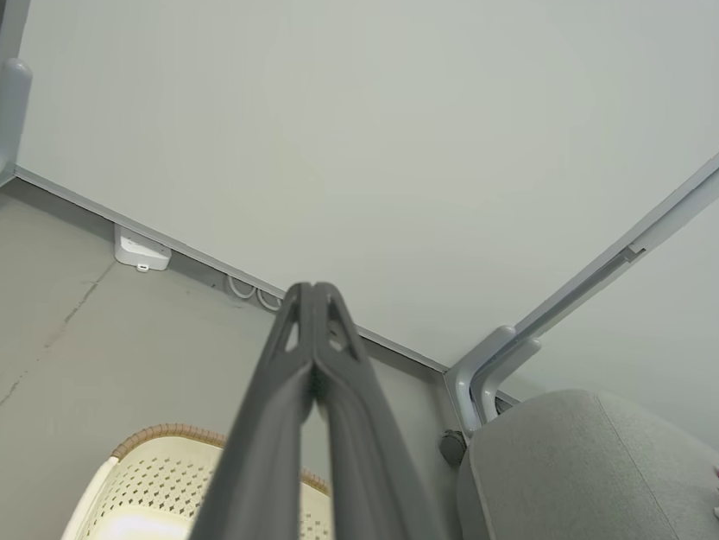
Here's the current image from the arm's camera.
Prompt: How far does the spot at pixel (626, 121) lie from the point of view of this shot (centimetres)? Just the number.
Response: 65.2

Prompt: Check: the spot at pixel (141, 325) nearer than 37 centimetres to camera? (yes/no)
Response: no

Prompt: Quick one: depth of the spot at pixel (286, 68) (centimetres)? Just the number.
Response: 57.3

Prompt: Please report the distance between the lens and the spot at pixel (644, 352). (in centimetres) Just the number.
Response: 96.1

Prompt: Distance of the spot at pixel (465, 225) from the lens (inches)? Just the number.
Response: 29.2

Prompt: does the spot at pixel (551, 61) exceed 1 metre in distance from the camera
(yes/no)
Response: no

